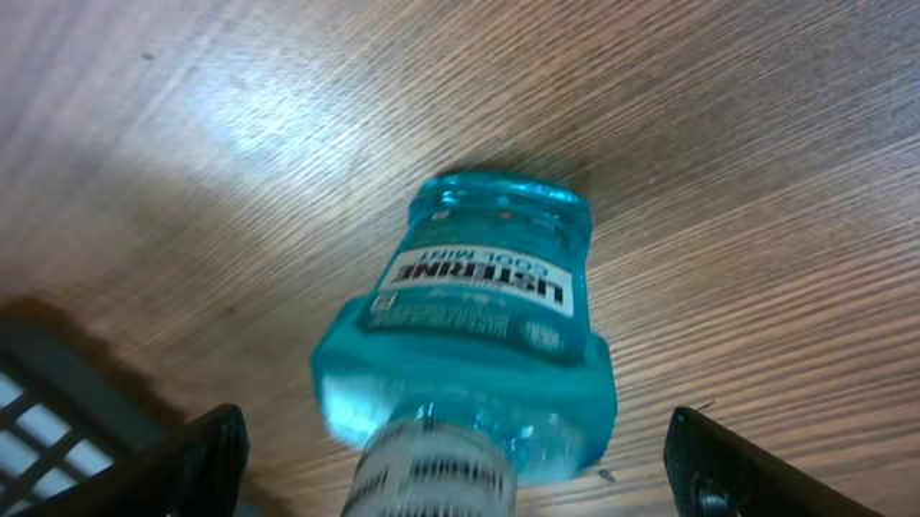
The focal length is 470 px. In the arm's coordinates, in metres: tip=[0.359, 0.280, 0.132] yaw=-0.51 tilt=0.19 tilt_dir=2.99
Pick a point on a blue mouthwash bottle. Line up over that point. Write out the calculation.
Blue mouthwash bottle: at (465, 374)
Spot straight below the gripper: (454, 428)
Offset right in the image ≈ 0.000 m
Offset up in the image ≈ 0.007 m
Image right, in the arm's axes = (cos(yaw), sin(yaw)) = (cos(-0.51), sin(-0.51)) = (0.873, -0.488)
Image up, in the arm's axes = (-sin(yaw), cos(yaw)) = (0.488, 0.873)
Move = offset right × image right + offset up × image up = 0.000 × (0.873, -0.488) + 0.007 × (0.488, 0.873) = (0.003, 0.006) m
Target = tip + move = (0.359, 0.280) + (0.003, 0.006) = (0.362, 0.286) m
Length of the move = √(0.003² + 0.006²) = 0.007 m
Lined up before the move (within 0.02 m)? 0.007 < 0.02, so yes
